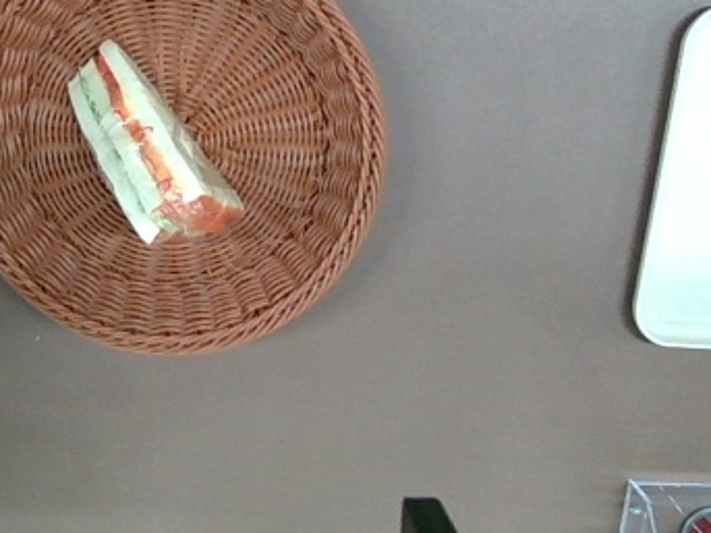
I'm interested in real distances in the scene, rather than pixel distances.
- Based on this photo, what's the distance between point x=276, y=65 and point x=320, y=48?
- about 1.5in
- what depth is point x=320, y=48 at
- about 21.2in
- What distance is point x=340, y=148 from the camera at?
- about 22.3in
- Find out if point x=106, y=434 is farther than 50in from the camera
Answer yes or no.
- no
